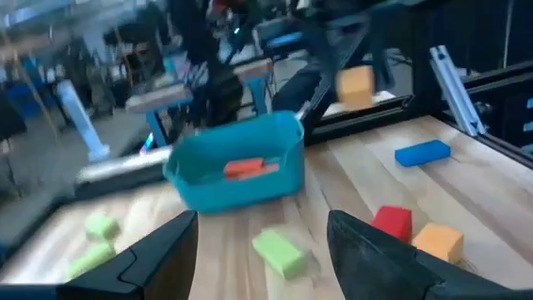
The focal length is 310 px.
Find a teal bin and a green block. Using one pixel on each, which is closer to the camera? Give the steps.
Teal bin: at (266, 137), depth ≈ 51.6 cm
Green block: at (281, 255), depth ≈ 31.8 cm
Compare the depths: 31.8 < 51.6
Closer to the camera: green block
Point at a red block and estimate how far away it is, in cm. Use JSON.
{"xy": [392, 221], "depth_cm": 29.2}
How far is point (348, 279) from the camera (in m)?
0.091
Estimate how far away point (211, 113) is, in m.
0.524
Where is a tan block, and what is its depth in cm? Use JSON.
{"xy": [438, 240], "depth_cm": 25.9}
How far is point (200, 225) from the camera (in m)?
0.433
